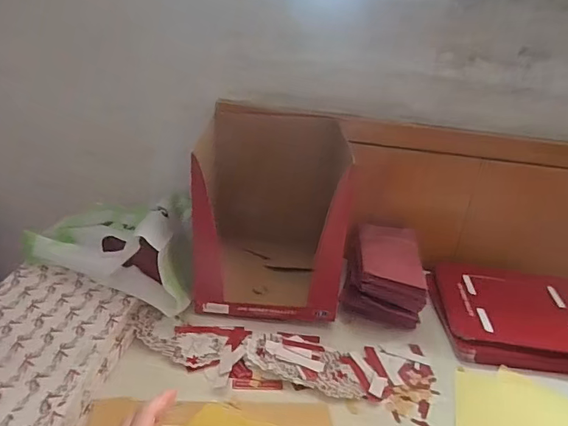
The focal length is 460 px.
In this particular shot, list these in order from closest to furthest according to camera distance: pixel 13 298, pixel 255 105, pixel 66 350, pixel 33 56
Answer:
pixel 66 350
pixel 13 298
pixel 255 105
pixel 33 56

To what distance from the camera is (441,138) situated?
0.884 m

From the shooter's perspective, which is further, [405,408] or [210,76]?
[210,76]

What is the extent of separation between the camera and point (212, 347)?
58.5cm

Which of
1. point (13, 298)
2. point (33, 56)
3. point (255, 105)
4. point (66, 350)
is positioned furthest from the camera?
point (33, 56)

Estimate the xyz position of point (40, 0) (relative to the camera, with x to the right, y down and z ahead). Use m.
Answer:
(-0.485, -0.423, 0.893)

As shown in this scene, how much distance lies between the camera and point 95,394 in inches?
19.63

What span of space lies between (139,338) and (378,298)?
33.2 centimetres

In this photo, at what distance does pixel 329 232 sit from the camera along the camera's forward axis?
23.51 inches

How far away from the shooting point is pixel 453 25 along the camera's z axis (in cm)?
78.9

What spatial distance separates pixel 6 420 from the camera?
41.6 centimetres

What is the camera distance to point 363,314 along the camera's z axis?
27.33 inches

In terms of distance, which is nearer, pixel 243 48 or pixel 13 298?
pixel 13 298

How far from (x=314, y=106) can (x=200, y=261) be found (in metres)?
0.379

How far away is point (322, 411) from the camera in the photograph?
517 mm

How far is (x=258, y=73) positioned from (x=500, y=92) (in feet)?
1.421

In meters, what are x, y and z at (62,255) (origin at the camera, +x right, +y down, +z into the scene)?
(-0.318, 0.062, 0.645)

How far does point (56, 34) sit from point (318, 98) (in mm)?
555

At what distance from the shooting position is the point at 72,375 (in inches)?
18.45

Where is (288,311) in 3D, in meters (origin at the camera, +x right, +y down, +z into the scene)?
(0.006, 0.138, 0.638)

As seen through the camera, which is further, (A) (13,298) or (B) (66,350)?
(A) (13,298)

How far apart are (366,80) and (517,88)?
0.861 feet

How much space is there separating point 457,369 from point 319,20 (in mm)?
594
